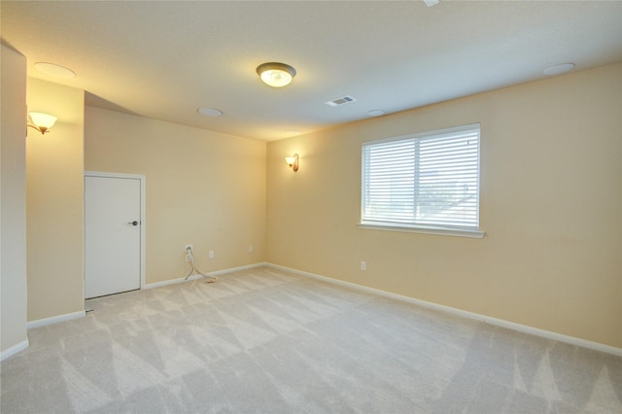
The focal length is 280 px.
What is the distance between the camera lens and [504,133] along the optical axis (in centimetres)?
307

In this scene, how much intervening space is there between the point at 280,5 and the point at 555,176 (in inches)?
117

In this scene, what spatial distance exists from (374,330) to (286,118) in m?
3.07

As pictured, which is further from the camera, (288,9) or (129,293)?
(129,293)

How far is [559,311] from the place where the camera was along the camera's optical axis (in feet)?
9.12

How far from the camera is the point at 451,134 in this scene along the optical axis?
3.47m

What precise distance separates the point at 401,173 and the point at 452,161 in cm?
68

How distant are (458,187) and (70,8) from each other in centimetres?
387

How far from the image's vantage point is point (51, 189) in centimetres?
306

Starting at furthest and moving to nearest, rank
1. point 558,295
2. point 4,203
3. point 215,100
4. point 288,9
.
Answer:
point 215,100, point 558,295, point 4,203, point 288,9

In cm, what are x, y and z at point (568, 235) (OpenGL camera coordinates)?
(250, -28, -273)

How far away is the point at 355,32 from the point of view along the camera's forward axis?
2.08 meters

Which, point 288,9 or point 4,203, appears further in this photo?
point 4,203

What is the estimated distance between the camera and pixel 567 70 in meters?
2.62

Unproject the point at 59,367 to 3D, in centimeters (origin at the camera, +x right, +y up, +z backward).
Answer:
(-202, -129, -226)

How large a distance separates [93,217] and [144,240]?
2.37 feet

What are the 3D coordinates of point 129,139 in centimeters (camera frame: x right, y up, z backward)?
(-266, 99, -412)

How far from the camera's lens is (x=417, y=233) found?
374 centimetres

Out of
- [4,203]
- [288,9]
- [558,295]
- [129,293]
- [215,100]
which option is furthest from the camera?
[129,293]

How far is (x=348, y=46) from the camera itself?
226cm

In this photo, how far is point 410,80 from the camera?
9.42ft

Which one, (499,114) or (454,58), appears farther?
(499,114)

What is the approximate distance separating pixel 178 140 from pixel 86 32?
2.58m
